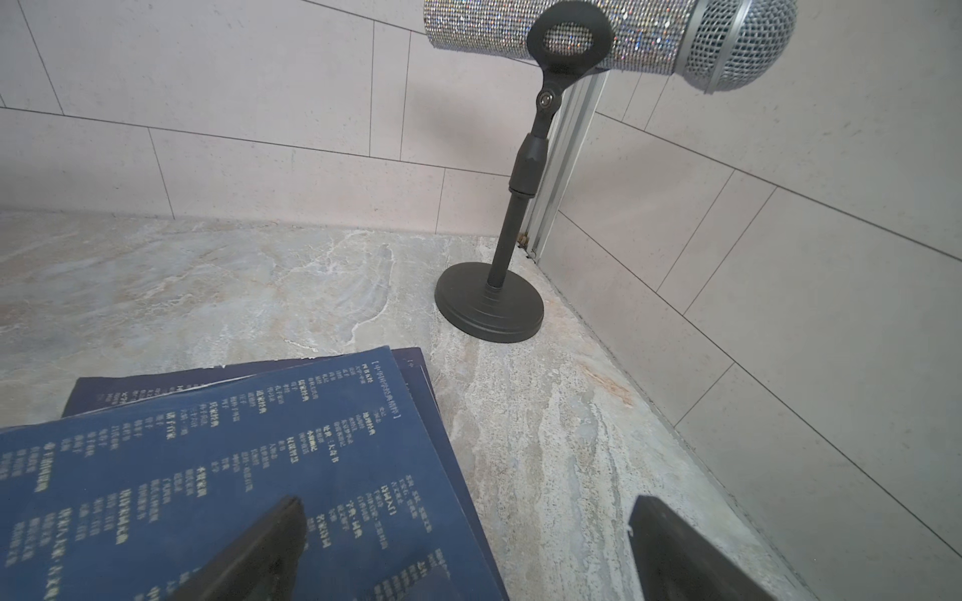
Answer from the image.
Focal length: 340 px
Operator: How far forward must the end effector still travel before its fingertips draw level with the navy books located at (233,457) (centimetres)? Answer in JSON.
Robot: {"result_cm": 4.7}
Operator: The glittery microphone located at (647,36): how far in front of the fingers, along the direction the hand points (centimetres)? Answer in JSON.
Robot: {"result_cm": 17.3}
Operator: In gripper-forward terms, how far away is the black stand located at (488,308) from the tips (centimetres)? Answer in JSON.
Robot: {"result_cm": 23.6}
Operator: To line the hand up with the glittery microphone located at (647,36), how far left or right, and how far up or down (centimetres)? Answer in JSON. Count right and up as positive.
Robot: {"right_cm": 9.8, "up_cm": 13.3}
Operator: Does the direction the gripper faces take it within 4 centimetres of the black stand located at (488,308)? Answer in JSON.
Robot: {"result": false}
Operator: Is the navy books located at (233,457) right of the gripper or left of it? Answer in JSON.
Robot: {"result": "left"}
